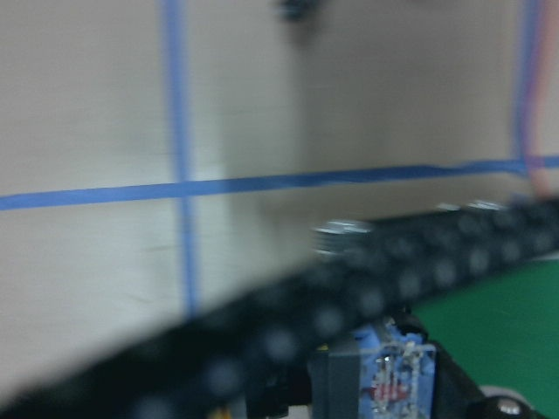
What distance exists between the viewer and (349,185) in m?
0.286

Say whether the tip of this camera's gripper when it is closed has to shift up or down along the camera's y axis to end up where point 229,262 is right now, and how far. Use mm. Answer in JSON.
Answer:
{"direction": "up", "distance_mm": 21}

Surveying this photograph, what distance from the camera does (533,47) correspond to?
27.8 cm

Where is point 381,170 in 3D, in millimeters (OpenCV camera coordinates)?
(70, -29, 285)

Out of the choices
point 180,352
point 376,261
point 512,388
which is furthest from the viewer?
point 512,388

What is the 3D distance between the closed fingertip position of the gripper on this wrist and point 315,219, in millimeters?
138

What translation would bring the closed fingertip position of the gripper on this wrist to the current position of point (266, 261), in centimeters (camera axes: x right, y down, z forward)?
(-2.3, -2.1, 13.1)

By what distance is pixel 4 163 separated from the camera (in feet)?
0.880

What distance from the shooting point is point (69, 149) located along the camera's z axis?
270 millimetres

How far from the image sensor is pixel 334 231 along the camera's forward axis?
22.2cm

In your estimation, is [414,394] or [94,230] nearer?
[414,394]

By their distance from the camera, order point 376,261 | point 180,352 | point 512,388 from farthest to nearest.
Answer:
point 512,388 → point 376,261 → point 180,352

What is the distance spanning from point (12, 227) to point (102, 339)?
99mm

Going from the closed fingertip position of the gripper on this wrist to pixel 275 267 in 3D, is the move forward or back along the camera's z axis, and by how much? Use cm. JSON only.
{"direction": "forward", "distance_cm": 13.2}

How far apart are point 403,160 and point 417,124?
1.03 inches

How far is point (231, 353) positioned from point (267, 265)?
0.156 m

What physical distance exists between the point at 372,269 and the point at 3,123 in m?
0.254

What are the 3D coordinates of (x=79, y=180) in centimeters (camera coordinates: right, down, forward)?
(-13.7, -2.1, 27.3)

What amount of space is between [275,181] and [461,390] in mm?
190

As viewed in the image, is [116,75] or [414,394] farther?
[116,75]

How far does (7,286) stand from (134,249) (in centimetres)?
9.3

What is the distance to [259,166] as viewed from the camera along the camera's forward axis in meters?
0.280

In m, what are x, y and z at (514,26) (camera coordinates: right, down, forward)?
(0.158, -0.126, 0.275)

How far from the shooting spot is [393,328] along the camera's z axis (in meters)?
0.146

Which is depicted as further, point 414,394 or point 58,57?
point 58,57

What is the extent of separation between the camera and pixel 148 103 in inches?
10.55

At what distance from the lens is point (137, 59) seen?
26.3 cm
